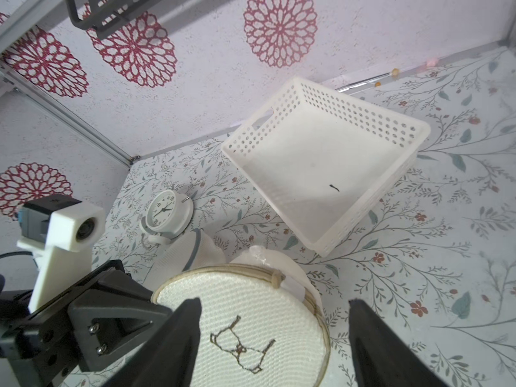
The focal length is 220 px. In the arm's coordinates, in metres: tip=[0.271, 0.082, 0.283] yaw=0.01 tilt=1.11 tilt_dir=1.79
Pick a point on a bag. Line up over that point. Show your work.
Bag: at (267, 321)
Spot straight below the gripper: (324, 329)
Gap right in the image ≈ -0.039 m
Gap up in the image ≈ 0.005 m
Image right, in the arm's axes = (cos(yaw), sin(yaw)) = (cos(0.01), sin(0.01)) = (1.000, 0.010)
Image up, in the arm's axes = (-sin(yaw), cos(yaw)) = (-0.010, 1.000)
Move = gap right × image right + gap up × image up = -0.039 × (1.000, 0.010) + 0.005 × (-0.010, 1.000) = (-0.039, 0.005) m
New position = tip + move = (0.271, 0.082) + (-0.039, 0.005) = (0.232, 0.087) m
Length of the move = √((-0.039)² + 0.005²) = 0.039 m
Lined up already (within 0.02 m)? 0.039 ≥ 0.02, so no
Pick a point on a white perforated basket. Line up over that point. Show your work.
White perforated basket: at (351, 100)
Spot straight below the gripper: (324, 329)
Gap right in the image ≈ 0.080 m
Gap up in the image ≈ 0.364 m
Image right, in the arm's axes = (cos(yaw), sin(yaw)) = (cos(0.01), sin(0.01)) = (1.000, 0.010)
Image up, in the arm's axes = (-sin(yaw), cos(yaw)) = (-0.010, 1.000)
Move = gap right × image right + gap up × image up = 0.080 × (1.000, 0.010) + 0.364 × (-0.010, 1.000) = (0.076, 0.365) m
New position = tip + move = (0.271, 0.082) + (0.076, 0.365) = (0.347, 0.447) m
Length of the move = √(0.076² + 0.365²) = 0.373 m
Lined up already (within 0.02 m)? 0.373 ≥ 0.02, so no
